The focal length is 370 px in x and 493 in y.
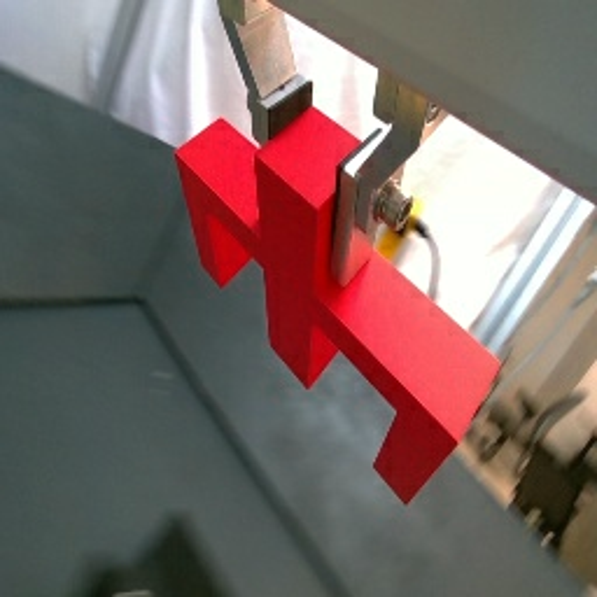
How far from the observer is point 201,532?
1.199 feet

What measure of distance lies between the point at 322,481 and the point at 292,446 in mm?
50

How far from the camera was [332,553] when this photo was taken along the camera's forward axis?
42.6cm

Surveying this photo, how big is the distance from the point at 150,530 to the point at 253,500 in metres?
0.131

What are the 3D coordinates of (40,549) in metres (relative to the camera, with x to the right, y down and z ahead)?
(-0.192, 0.143, 0.277)

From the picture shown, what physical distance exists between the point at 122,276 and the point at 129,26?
574mm

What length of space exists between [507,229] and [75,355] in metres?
0.579

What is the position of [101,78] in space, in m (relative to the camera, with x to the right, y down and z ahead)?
(-0.471, -0.415, 0.897)

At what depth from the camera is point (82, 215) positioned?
0.483 metres

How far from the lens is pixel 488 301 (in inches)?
20.35

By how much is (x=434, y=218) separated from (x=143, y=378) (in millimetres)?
449

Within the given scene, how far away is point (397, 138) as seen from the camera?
0.330 ft

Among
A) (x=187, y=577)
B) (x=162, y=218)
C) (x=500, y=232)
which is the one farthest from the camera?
(x=162, y=218)

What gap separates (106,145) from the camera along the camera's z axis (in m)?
0.511

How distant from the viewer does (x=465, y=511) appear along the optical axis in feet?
1.455

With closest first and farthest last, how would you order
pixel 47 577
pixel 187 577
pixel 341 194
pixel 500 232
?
pixel 341 194
pixel 47 577
pixel 187 577
pixel 500 232

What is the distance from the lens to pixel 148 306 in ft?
1.848

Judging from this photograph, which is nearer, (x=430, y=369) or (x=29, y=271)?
(x=430, y=369)

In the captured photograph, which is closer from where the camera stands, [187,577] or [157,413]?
[187,577]

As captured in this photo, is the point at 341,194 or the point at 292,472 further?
the point at 292,472

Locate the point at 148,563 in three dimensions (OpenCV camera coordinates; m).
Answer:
(-0.122, 0.168, 0.309)

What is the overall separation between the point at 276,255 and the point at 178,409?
0.364m

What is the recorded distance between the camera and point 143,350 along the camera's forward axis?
1.632ft
